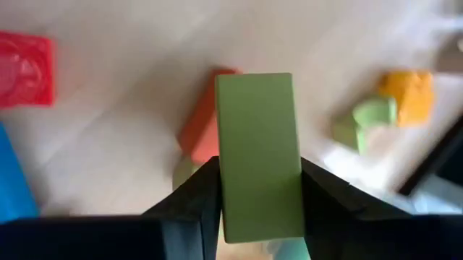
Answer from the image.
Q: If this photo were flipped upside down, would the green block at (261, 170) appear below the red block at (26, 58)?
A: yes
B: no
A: B
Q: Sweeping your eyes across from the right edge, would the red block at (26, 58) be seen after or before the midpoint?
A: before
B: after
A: B
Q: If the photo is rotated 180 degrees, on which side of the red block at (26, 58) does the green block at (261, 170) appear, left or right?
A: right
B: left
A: B
